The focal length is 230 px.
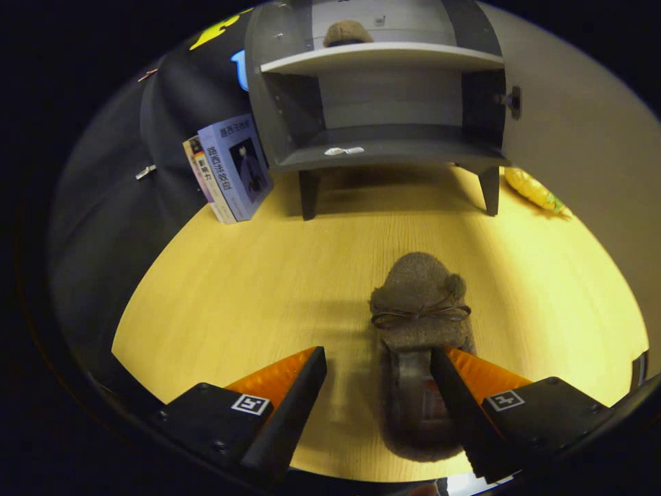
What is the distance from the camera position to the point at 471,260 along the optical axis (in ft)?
0.845

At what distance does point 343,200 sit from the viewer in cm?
44.7

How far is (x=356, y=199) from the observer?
17.25 inches

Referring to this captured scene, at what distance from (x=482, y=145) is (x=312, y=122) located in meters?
0.368

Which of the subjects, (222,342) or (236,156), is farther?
(236,156)

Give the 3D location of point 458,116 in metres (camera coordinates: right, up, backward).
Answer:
(0.305, 0.406, -0.420)

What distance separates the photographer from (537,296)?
182 mm

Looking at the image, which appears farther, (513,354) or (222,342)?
(222,342)

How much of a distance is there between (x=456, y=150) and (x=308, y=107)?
1.140 feet

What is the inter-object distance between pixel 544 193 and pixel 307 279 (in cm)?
45.5

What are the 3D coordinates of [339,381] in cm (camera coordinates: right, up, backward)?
(0.2, -14.8, -18.5)

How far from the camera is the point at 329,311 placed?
0.255m

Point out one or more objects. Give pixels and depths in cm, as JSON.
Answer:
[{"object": "table", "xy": [242, 289], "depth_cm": 32.4}]

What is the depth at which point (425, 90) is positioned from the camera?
399 millimetres

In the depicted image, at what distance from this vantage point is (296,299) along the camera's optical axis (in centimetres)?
28.4

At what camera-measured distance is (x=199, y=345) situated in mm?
256

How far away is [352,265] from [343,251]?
0.037 metres

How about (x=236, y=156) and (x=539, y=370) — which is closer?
(x=539, y=370)
